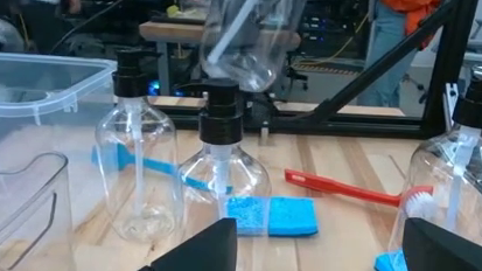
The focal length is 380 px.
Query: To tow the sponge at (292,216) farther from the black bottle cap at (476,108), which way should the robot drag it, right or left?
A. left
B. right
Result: A
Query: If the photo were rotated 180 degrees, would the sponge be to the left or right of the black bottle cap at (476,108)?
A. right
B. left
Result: A
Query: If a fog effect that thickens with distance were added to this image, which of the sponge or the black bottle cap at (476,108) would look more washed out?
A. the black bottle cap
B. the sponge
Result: B
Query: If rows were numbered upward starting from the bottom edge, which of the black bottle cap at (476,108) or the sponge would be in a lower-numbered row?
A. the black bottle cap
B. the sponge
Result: B
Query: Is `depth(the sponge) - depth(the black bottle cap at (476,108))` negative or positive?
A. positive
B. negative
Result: A
